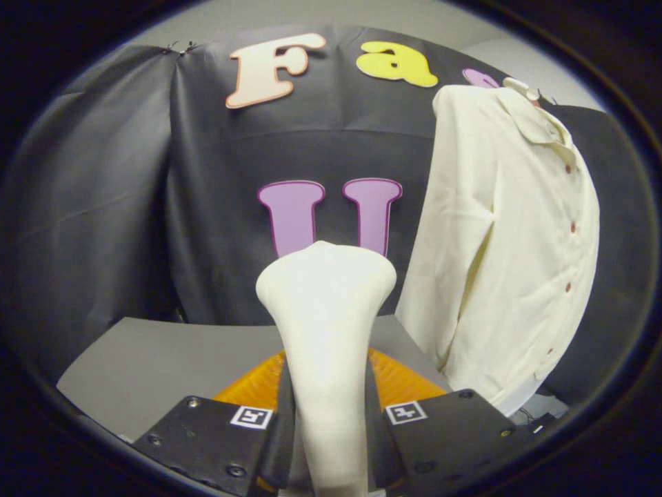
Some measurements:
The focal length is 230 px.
Where along the depth axis is the cream long-sleeved shirt at (503, 241), counting from the camera, in m?
Answer: 0.164 meters
Which is closer to the camera if you compare the surface at (294, 363) and the grey tabletop at (159, 359)?
Answer: the surface at (294, 363)
What depth would a depth sensor at the camera report for the surface at (433, 217), in m?
Answer: 0.221 meters
What's the camera depth reading for the surface at (235, 368), in m?
Answer: 0.222 meters
Which is the more faraway one, the surface at (246, 193) or the surface at (192, 403)?
Answer: the surface at (246, 193)
Estimate the distance that separates the grey tabletop at (159, 359) and the cream long-sleeved shirt at (503, 241). (Unit: m)
Answer: 0.441 meters
How far off is the surface at (166, 268) from whoever took this picture, in m?
Answer: 0.394 meters
Depth estimate for the surface at (158, 166), please. (Unit: m)
Answer: 0.322 meters
